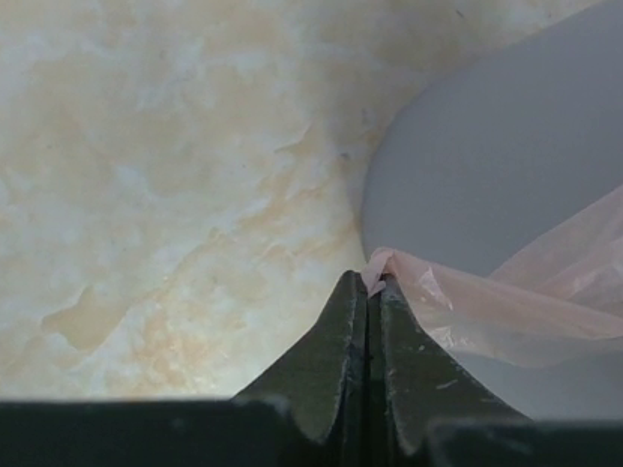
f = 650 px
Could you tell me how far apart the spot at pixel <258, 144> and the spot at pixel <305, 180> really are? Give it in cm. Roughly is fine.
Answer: approximately 3 cm
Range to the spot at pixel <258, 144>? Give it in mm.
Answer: approximately 367 mm
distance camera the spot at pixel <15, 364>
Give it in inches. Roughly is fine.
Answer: approximately 14 in
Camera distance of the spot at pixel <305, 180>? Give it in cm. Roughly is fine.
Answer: approximately 38 cm
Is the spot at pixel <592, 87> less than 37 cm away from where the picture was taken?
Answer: yes
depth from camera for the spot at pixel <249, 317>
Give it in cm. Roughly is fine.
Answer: approximately 38 cm
